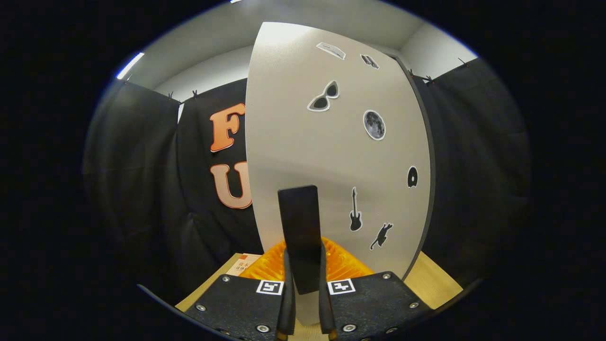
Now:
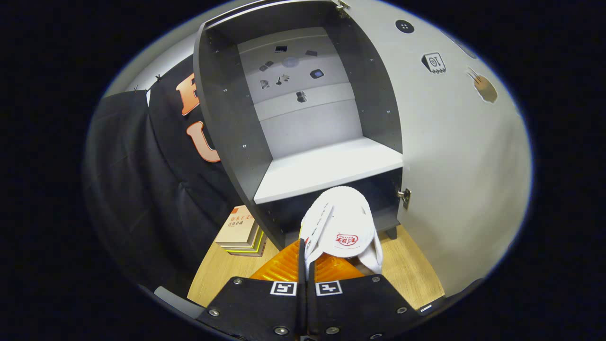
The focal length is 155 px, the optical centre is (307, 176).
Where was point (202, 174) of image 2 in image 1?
[214, 212]
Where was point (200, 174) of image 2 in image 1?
[212, 211]
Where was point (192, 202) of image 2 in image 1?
[197, 235]
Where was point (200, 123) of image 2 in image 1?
[226, 166]
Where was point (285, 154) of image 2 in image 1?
hidden
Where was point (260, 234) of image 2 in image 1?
hidden
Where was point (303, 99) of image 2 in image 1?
hidden
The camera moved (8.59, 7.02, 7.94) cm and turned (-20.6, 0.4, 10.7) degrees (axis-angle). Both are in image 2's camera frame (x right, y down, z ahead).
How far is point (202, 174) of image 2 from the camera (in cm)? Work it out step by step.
In image 1: (214, 212)
Lens distortion: too large to triangulate
Estimated depth ~ 75.7 cm
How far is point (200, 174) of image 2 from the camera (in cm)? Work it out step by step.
In image 1: (212, 211)
Lens distortion: too large to triangulate
Estimated depth ~ 75.4 cm
